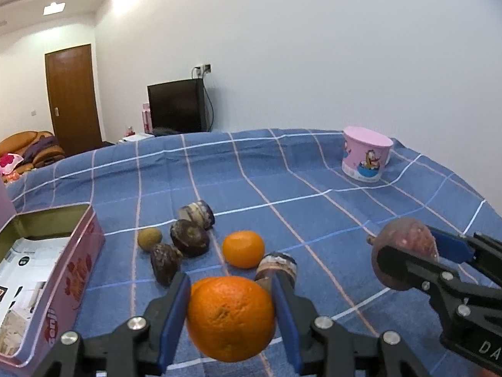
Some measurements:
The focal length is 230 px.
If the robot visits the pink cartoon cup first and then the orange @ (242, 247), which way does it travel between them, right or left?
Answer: left
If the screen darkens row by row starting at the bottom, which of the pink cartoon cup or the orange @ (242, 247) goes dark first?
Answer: the orange
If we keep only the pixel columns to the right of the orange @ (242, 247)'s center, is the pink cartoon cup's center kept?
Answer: yes
